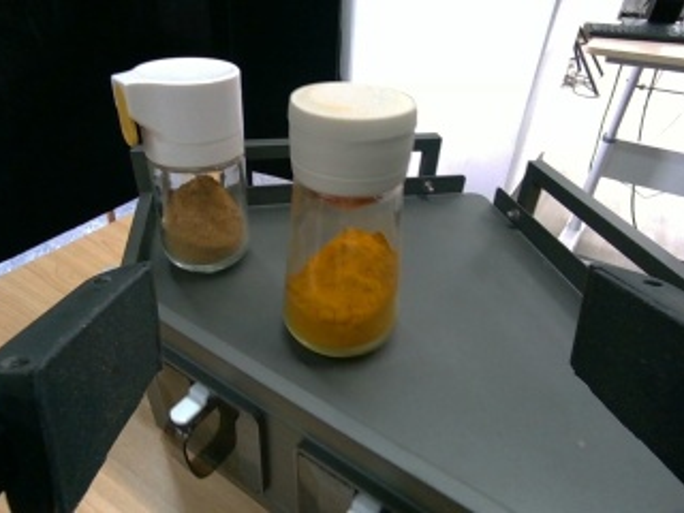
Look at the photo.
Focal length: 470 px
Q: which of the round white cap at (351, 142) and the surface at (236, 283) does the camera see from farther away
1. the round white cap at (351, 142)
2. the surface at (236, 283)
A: 2
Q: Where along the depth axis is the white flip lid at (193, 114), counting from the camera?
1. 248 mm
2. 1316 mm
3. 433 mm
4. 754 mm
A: 1
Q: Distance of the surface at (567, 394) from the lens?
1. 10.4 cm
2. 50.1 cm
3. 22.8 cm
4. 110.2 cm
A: 3
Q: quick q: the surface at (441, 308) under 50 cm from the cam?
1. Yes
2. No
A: 1
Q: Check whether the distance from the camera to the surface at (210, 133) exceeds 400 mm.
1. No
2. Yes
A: 1
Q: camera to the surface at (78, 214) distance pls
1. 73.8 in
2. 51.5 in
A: 2
